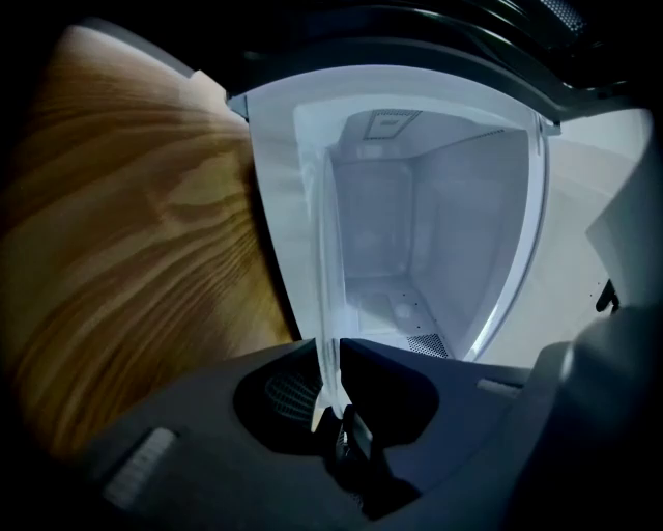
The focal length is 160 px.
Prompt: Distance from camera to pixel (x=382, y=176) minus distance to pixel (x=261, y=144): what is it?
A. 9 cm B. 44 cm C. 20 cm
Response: C.

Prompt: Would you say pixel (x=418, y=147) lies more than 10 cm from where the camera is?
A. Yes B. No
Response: A.

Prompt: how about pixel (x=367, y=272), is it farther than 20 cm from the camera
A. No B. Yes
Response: B.

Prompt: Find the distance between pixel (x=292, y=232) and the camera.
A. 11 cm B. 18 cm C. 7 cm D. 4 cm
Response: A.

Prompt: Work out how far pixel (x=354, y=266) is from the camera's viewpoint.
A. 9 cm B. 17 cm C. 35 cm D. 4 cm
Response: C.

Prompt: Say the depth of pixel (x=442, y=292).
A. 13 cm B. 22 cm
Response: B.

